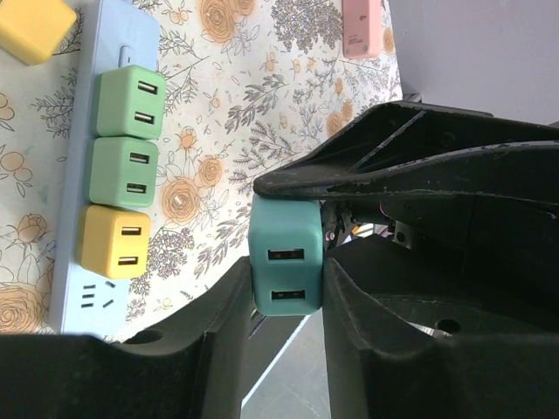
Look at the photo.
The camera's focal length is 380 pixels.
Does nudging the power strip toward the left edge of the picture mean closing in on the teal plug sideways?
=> No
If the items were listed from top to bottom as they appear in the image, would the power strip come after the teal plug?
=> No
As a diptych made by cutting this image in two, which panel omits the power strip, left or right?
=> Right
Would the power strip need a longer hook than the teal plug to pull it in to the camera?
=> Yes
